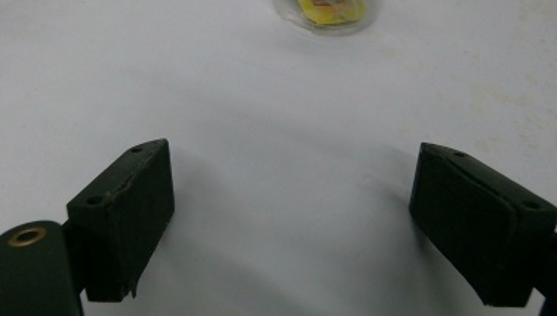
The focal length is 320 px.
(1) the depth at the yellow tag at x=328, y=0? (in cm)
Solution: roughly 14.7 cm
(2) How far would I have to move to get from the yellow tag at x=328, y=0 to the spot at pixel x=97, y=22 in a straight line? (in cm)
Solution: roughly 10.4 cm
(3) If you measured straight from the spot at pixel x=329, y=109 to the spot at pixel x=341, y=80 with a ruler, what would you get? (in cm)
Solution: roughly 1.5 cm
